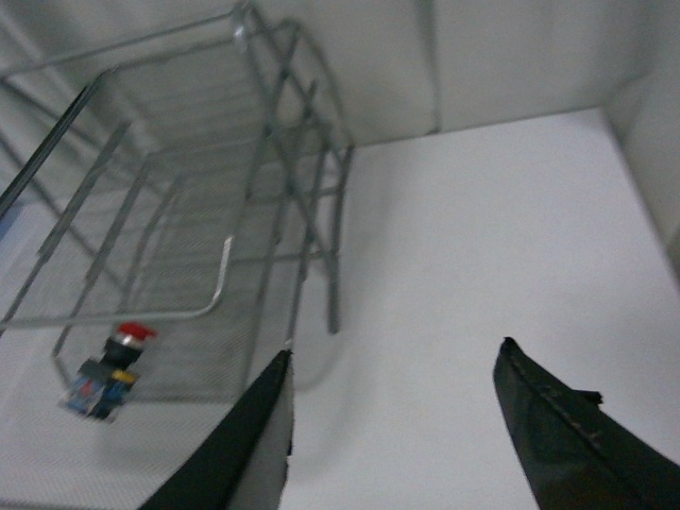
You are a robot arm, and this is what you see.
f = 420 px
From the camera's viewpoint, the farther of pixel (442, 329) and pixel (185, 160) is pixel (185, 160).
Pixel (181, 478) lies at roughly 6.3 cm from the camera.
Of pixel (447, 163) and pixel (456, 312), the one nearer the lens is pixel (456, 312).
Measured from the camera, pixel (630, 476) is 6.1 cm away.
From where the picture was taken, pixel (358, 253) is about 47.3 cm away.
